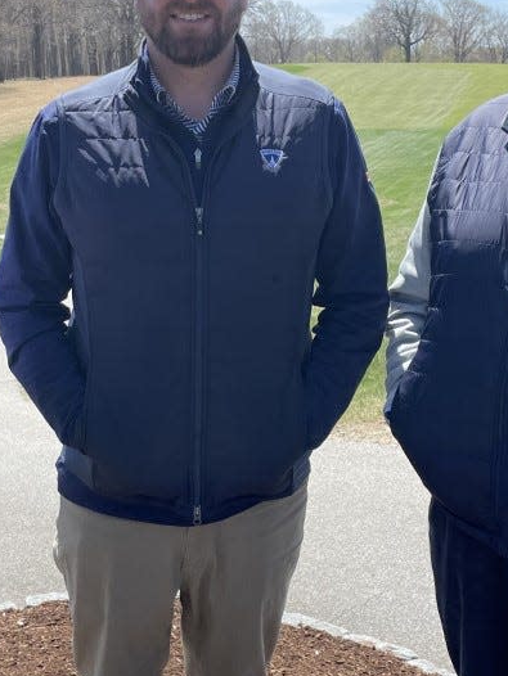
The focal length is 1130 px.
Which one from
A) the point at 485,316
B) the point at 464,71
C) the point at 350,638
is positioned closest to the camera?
the point at 485,316

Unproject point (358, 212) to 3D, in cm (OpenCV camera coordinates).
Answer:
(29, -35, 316)

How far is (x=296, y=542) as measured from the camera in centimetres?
325

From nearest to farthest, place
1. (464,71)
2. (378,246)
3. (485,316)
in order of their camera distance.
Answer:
(485,316) → (378,246) → (464,71)

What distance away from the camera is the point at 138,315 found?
2914 mm

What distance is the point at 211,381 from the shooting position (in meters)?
2.94

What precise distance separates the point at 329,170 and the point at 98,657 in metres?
1.51

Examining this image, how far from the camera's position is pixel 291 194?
2.99 m

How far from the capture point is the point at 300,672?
4.74 metres

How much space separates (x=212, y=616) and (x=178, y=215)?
1152 millimetres

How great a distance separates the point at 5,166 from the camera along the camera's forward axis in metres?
27.3

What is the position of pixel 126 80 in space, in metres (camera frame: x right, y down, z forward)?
(-0.34, -0.69, 3.03)

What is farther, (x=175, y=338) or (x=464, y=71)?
(x=464, y=71)

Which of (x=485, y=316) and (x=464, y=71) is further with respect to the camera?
(x=464, y=71)

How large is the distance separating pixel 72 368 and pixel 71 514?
17.0 inches

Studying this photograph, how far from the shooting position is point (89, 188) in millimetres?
2946

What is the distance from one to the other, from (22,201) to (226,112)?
616 millimetres

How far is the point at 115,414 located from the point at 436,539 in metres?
0.92

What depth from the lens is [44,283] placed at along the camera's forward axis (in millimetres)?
3136

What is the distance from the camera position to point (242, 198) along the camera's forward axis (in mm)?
2941

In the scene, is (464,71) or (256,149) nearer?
(256,149)

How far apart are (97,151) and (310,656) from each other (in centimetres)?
276

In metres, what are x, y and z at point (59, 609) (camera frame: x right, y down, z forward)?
(-0.91, 1.28, 5.25)
